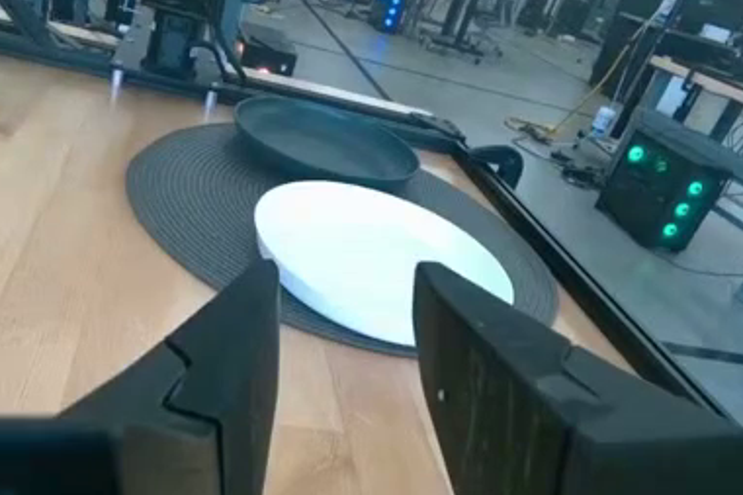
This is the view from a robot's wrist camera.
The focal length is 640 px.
Exercise: find the lateral displacement from the fingertips to the white plate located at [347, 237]. A rough figure will do.
Answer: right: 0.04 meters
If we only count the gripper's forward direction, how far is the white plate from the fingertips? A rough figure will do.
Answer: 0.36 meters
